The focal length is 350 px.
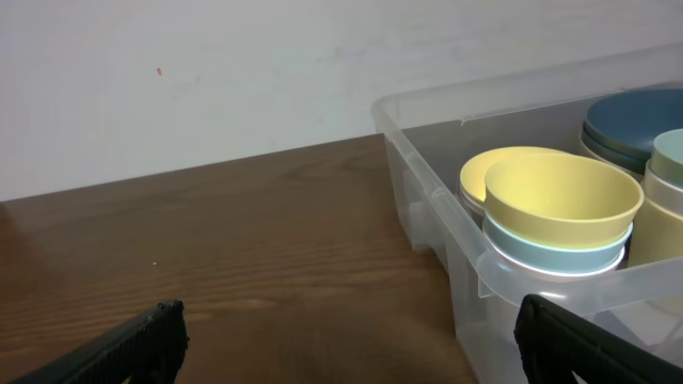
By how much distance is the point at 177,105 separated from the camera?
55.7cm

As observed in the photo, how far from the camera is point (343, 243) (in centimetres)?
38.1

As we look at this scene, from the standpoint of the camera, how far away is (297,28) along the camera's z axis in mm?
517

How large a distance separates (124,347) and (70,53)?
61.2cm

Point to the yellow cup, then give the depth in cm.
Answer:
(560, 203), 21.0 cm

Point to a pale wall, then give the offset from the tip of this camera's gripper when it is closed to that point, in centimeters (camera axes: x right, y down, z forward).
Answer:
(215,75), offset (-20.0, -21.8, 44.4)

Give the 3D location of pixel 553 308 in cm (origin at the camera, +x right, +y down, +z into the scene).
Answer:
(5.0, 2.8, 8.2)

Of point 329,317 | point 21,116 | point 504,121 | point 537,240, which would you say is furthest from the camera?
point 21,116

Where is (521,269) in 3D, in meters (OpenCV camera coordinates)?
(0.098, 0.042, 0.191)

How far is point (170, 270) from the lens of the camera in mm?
382

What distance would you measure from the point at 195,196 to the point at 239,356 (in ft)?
0.997

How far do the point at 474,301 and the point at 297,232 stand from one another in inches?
9.66

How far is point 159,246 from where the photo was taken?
0.422 m

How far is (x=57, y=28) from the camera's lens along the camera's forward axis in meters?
0.488

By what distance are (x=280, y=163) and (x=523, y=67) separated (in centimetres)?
44.2

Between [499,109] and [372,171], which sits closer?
[499,109]

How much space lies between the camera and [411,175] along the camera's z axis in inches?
9.04

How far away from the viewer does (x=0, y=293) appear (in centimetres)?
38.8

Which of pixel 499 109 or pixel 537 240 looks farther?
pixel 499 109
